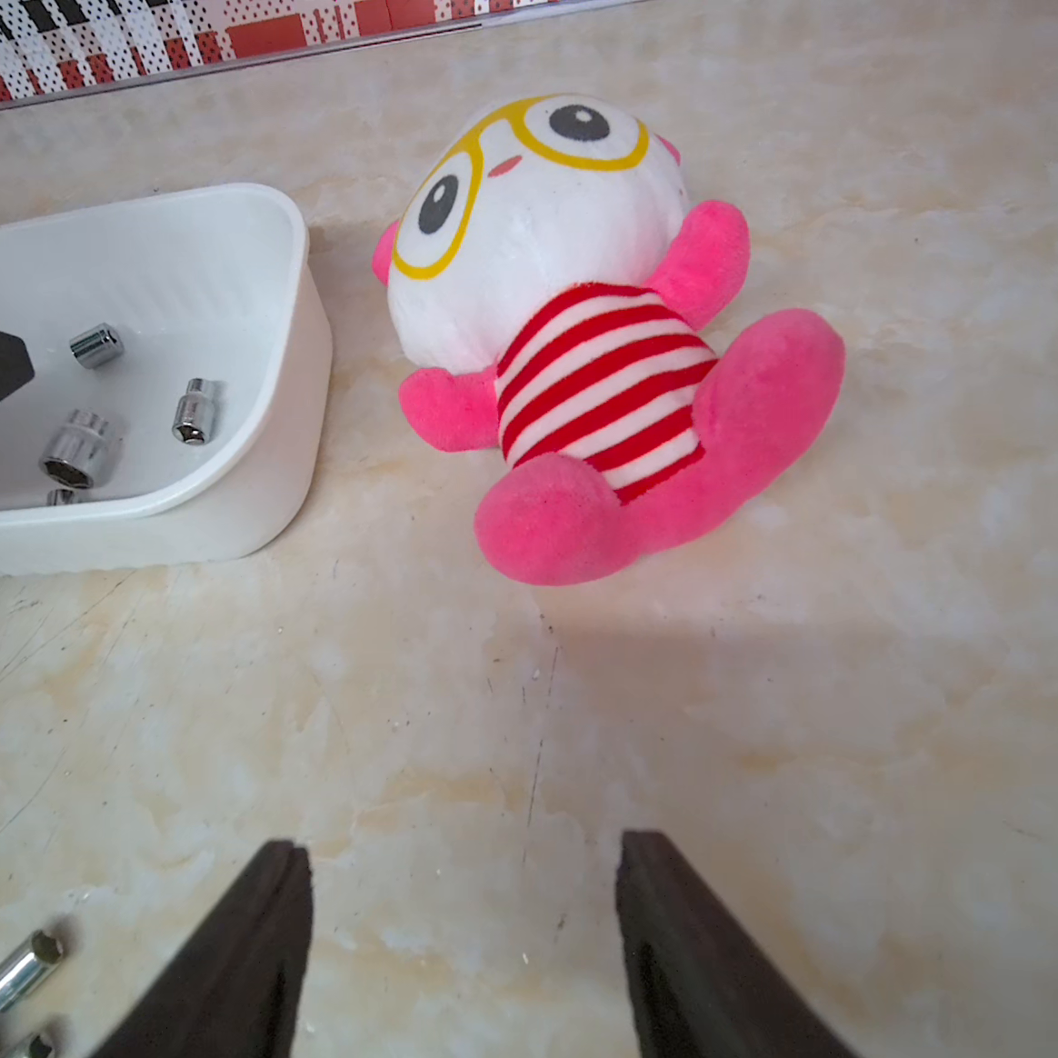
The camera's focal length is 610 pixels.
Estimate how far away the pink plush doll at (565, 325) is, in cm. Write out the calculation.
Actual span ≈ 16.5 cm
Edges: (438, 163), (721, 522)
Span in the image = √((721 − 438)² + (522 − 163)²) = 457 px
Distance = focal length × actual span / span in the image = 610 × 16.5 / 457 = 22.0 cm
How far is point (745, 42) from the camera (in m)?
0.375
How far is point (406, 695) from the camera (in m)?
0.231
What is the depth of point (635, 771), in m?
0.205
